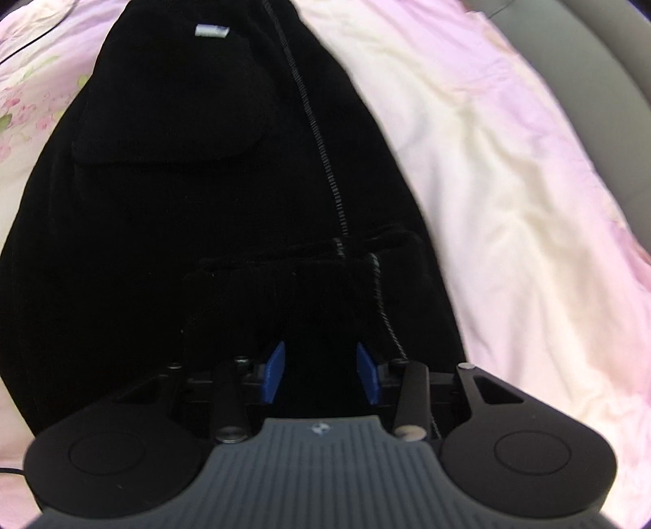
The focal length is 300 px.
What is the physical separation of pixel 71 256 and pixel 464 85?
402 millimetres

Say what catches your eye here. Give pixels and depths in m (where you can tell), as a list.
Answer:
- thin dark cable (8, 471)
- label (210, 30)
- pants (203, 183): 0.151 m

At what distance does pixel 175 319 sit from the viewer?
131mm

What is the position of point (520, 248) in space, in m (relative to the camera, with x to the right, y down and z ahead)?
(0.174, -0.023, 0.228)

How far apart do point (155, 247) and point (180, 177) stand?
0.042 metres

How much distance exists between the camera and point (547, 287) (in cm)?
22.9

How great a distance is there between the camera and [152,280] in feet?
0.432

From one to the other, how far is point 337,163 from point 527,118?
0.828 feet

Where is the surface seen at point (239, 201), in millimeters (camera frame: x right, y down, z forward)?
(-48, -41, 158)

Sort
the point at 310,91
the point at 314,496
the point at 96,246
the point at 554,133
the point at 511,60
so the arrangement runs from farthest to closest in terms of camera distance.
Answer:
1. the point at 511,60
2. the point at 554,133
3. the point at 310,91
4. the point at 96,246
5. the point at 314,496

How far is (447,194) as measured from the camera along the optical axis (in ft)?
0.733

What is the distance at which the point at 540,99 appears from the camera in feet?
1.214

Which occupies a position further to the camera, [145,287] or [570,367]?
[570,367]

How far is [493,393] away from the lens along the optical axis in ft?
0.236

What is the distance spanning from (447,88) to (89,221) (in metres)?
0.357

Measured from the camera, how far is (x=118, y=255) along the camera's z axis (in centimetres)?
12.6

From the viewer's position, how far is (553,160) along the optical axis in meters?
0.239

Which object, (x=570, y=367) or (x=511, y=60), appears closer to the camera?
(x=570, y=367)
